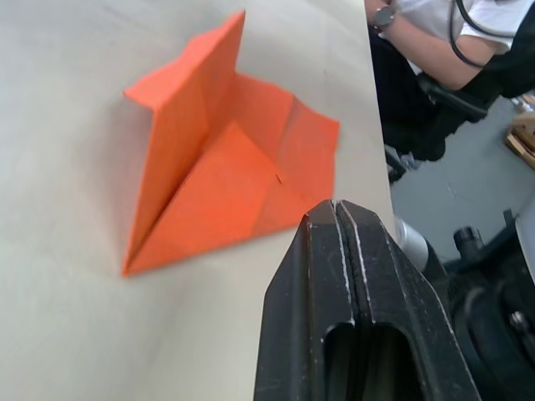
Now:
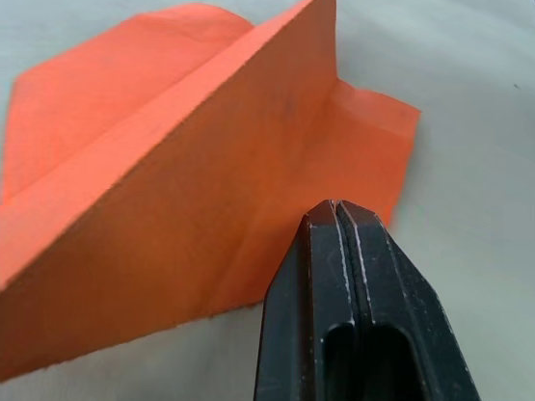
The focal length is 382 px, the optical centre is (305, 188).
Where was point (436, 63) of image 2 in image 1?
[266, 57]
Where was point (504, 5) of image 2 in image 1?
[338, 22]
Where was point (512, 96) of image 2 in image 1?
[320, 88]
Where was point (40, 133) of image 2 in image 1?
out of view
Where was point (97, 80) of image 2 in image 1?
out of view
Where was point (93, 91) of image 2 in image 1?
out of view
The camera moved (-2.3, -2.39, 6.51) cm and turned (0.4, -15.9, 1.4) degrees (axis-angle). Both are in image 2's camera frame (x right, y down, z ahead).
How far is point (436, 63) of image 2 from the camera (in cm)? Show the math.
Match in image 1: (266, 57)
Lens distortion: small
Corrected for the turn = (266, 57) rotated by (-0.4, 15.9, -1.4) degrees = (370, 58)
Disparity in x = 370 − 436 = -66 px
Pixels from centre = 370 − 305 = 65 px
Depth = (focal length × move right − pixels from centre × move ahead) ÷ disparity = (382 × (-2.3) − 65 × 6.51) ÷ (-66) = (-878.6 − 423.15) ÷ (-66) = -1301.75 ÷ (-66) = 19.7 cm
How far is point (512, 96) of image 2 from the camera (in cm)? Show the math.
Match in image 1: (320, 88)
Lens distortion: small
Corrected for the turn = (320, 88) rotated by (-0.4, 15.9, -1.4) degrees = (427, 84)
Disparity in x = 427 − 512 = -85 px
Pixels from centre = 427 − 305 = 122 px
Depth = (focal length × move right − pixels from centre × move ahead) ÷ disparity = (382 × (-2.3) − 122 × 6.51) ÷ (-85) = (-878.6 − 794.22) ÷ (-85) = -1672.82 ÷ (-85) = 19.7 cm
